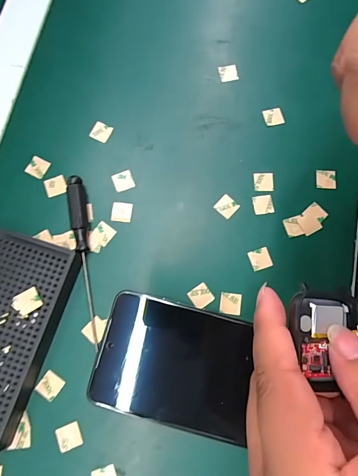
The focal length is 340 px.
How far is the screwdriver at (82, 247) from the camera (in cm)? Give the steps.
Opposite edges: (80, 177), (96, 350)
Actual span across the line of sight ≈ 12.9 cm
Apparent span = √((96 - 80)² + (350 - 177)²) = 174 px
Depth = focal length × actual span / apparent span = 340 × 12.9 / 174 = 25.2 cm
